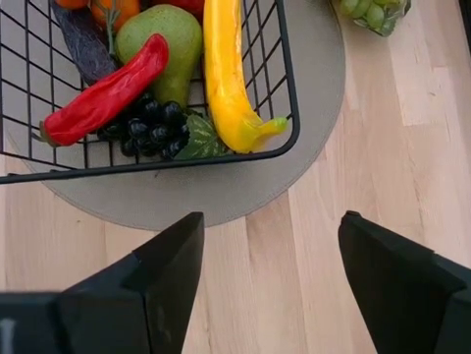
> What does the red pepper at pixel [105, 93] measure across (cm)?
2.9 cm.
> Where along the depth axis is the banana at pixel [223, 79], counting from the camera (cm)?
26.5 cm.
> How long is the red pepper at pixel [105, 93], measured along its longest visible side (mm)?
128 mm.
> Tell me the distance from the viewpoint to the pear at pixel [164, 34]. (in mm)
276 mm.
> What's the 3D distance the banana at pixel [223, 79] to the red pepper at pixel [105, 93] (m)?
0.097 m.
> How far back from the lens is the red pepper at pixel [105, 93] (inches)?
10.2 in.
